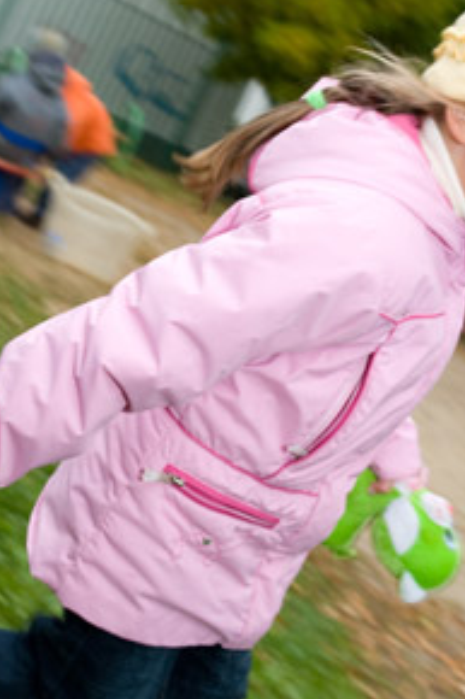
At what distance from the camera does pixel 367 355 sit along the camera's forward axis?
8.01ft

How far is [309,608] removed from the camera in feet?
18.2

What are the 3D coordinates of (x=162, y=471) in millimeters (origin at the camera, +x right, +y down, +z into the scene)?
(-116, 202, 2471)

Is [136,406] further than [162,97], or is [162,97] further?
[162,97]

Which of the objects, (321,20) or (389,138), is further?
(321,20)

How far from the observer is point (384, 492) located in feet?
10.1

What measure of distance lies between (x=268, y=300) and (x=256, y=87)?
2022 centimetres

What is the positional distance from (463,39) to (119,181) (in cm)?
1425

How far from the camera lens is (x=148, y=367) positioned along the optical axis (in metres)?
2.23

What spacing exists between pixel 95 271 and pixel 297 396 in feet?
23.3

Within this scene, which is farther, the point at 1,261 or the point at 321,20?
the point at 321,20

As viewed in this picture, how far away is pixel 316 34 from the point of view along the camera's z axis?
18.7 meters

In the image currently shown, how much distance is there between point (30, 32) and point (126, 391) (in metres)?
17.1

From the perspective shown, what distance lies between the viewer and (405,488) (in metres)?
3.05

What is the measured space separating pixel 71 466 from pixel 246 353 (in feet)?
1.67

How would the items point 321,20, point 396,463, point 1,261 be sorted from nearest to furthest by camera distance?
1. point 396,463
2. point 1,261
3. point 321,20

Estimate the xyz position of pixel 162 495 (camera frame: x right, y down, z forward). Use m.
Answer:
(-0.12, 0.24, 2.48)

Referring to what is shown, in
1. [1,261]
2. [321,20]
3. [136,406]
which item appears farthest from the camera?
[321,20]

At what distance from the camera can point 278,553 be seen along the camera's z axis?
2616 mm

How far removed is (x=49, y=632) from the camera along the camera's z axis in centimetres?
267

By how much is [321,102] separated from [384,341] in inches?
20.4

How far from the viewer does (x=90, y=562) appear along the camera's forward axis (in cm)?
254

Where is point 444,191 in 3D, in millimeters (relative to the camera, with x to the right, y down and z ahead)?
(375, -279, 2593)
